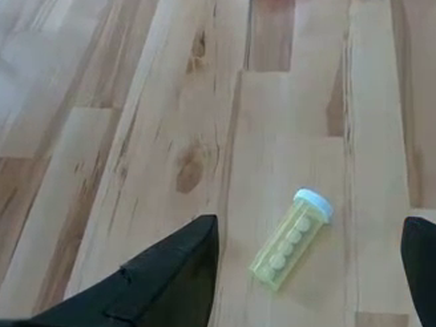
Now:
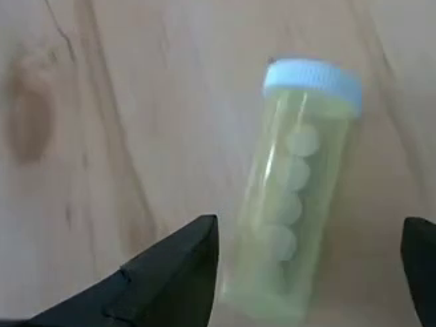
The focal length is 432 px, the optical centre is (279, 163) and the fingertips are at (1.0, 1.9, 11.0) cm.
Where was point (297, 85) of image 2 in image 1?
[307, 200]
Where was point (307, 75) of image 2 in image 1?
[313, 198]
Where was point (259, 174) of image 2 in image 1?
[277, 232]
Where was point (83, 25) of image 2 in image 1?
[227, 144]
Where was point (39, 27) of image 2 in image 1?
[208, 138]
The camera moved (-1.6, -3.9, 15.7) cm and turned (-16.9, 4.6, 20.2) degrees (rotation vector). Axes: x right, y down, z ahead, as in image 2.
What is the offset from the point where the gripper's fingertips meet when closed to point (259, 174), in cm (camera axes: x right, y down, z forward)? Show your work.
Same point in image 1: (277, 232)
Lens distortion: small
Corrected for the turn = (277, 232) rotated by (16.9, -4.6, -20.2) degrees = (244, 109)
Shift in y = 109 - 174 = -65 px
Pixels from centre = 109 - 163 = -54 px
Depth = (focal length * move down - pixels from centre * move ahead) / shift = (432 * (-3.9) - (-54) * 15.7) / (-65) = (-1684.8 - (-847.8)) / (-65) = -837 / (-65) = 12.9 cm
Right of the camera = (x - centre x) * depth / focal length = (259 - 279) * 12.9 / 432 = -0.6 cm
Down from the camera = (y - centre y) * depth / focal length = (174 - 163) * 12.9 / 432 = 0.3 cm
From the fingertips = (right, down, depth) - fingertips = (-0.6, 0.3, 12.9) - (1.0, 1.9, 11.0) = (-1.6, -1.6, 1.9) cm
Is that point where the fingertips would close? no
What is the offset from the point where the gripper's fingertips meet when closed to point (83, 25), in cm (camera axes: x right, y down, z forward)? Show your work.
Same point in image 1: (227, 144)
Lens distortion: small
Corrected for the turn = (227, 144) rotated by (16.9, -4.6, -20.2) degrees = (161, 40)
Shift in x = 161 - 83 = 78 px
Pixels from centre = 161 - 279 = -118 px
Depth = (focal length * move right - pixels from centre * move ahead) / shift = (432 * (-1.6) - (-118) * 15.7) / 78 = (-691.2 - (-1852.6)) / 78 = 1161.4 / 78 = 14.9 cm
Right of the camera = (x - centre x) * depth / focal length = (83 - 279) * 14.9 / 432 = -6.8 cm
Down from the camera = (y - centre y) * depth / focal length = (25 - 163) * 14.9 / 432 = -4.8 cm
From the fingertips = (right, down, depth) - fingertips = (-6.8, -4.8, 14.9) - (1.0, 1.9, 11.0) = (-7.8, -6.7, 3.9) cm
Is that point where the fingertips would close? no
